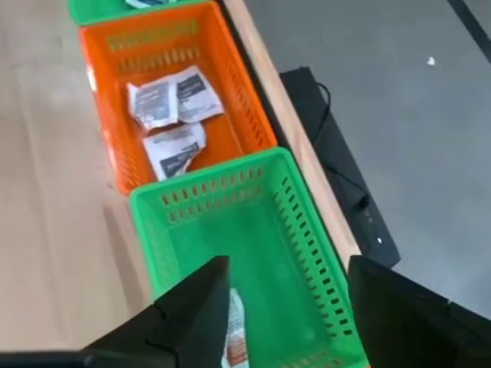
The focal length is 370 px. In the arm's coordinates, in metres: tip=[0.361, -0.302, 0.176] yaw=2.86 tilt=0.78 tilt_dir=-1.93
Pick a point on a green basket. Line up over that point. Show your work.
Green basket: pixel (233, 210)
Going straight down, the gripper lands at: (255, 328)
Gap right in the image ≈ -0.020 m
Gap up in the image ≈ 0.089 m
Image right, in the arm's axes = (cos(yaw), sin(yaw)) = (cos(2.86), sin(2.86)) = (-0.961, 0.278)
Image up, in the arm's axes = (-sin(yaw), cos(yaw)) = (-0.278, -0.961)
Move = gap right × image right + gap up × image up = -0.020 × (-0.961, 0.278) + 0.089 × (-0.278, -0.961) = (-0.006, -0.091) m
New position = tip + move = (0.361, -0.302) + (-0.006, -0.091) = (0.355, -0.393) m
Distance to move = √((-0.006)² + (-0.091)²) = 0.091 m
Lined up before moving (within 0.02 m)? 0.091 ≥ 0.02, so no
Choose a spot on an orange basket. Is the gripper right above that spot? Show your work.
Orange basket: pixel (139, 47)
Going straight down, the gripper lands at: (255, 328)
Gap right in the image ≈ -0.104 m
Gap up in the image ≈ 0.224 m
Image right, in the arm's axes = (cos(yaw), sin(yaw)) = (cos(2.86), sin(2.86)) = (-0.961, 0.278)
Image up, in the arm's axes = (-sin(yaw), cos(yaw)) = (-0.278, -0.961)
Move = gap right × image right + gap up × image up = -0.104 × (-0.961, 0.278) + 0.224 × (-0.278, -0.961) = (0.038, -0.244) m
New position = tip + move = (0.361, -0.302) + (0.038, -0.244) = (0.399, -0.546) m
Distance to move = √(0.038² + (-0.244)²) = 0.247 m
Lined up (within 0.02 m)? 0.247 ≥ 0.02, so no
